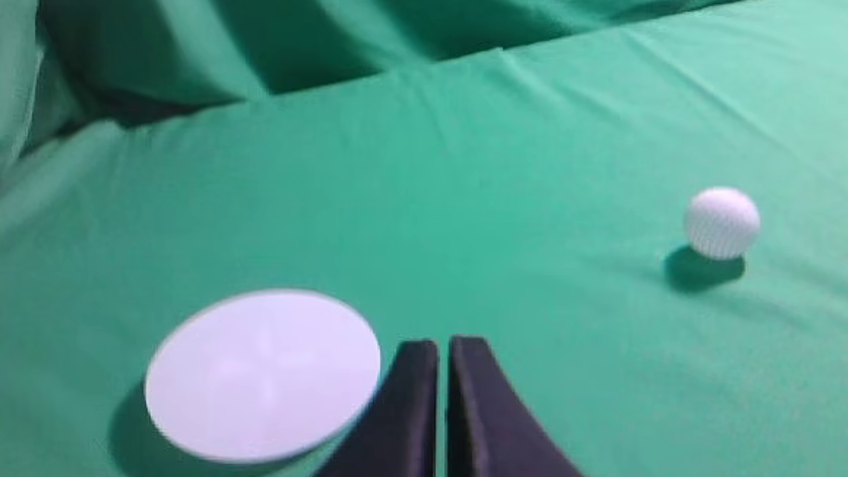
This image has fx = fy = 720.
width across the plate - 12 centimetres.
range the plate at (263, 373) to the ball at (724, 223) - 26 centimetres.
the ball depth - 39 centimetres.
